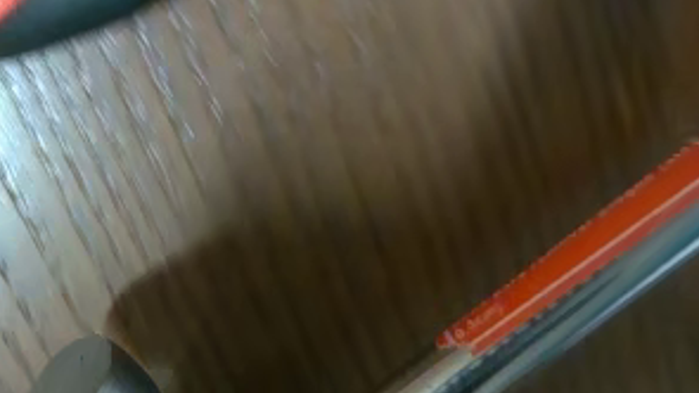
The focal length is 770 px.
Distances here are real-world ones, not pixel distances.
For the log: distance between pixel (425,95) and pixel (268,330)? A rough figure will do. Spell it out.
four centimetres
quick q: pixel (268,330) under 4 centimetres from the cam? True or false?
false
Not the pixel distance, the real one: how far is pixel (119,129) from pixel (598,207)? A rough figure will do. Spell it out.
six centimetres
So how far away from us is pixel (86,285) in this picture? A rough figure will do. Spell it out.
nine centimetres
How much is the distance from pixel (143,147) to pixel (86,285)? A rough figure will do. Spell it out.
two centimetres
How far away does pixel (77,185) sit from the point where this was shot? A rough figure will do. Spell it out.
nine centimetres
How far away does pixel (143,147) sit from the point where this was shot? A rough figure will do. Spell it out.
nine centimetres
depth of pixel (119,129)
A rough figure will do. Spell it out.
nine centimetres
